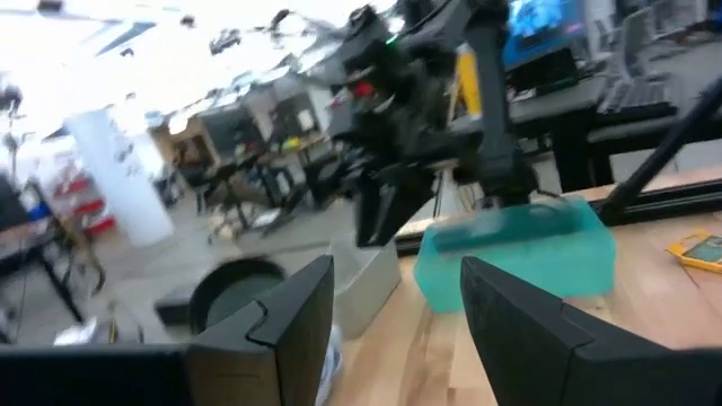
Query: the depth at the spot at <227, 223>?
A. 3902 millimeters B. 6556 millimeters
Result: A
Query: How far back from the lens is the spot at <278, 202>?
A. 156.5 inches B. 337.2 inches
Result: A
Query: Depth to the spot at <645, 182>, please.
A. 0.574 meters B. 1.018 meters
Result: A
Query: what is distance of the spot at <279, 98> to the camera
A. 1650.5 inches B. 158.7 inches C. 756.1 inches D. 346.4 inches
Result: B
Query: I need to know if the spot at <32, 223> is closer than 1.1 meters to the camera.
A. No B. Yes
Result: A
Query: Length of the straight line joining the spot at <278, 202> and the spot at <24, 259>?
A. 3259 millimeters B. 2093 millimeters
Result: B
